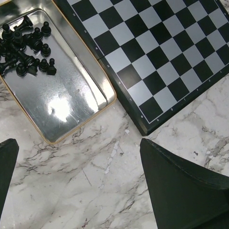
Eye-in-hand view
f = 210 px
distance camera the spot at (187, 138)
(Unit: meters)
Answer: 0.377 meters.
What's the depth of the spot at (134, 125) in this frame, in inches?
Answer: 13.6 inches.
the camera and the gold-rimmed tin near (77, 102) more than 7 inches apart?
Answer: Yes.
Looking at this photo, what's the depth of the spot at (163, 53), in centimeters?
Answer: 36.3 centimeters.
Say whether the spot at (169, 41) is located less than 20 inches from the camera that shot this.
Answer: Yes.
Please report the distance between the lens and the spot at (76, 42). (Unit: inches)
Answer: 12.3 inches.
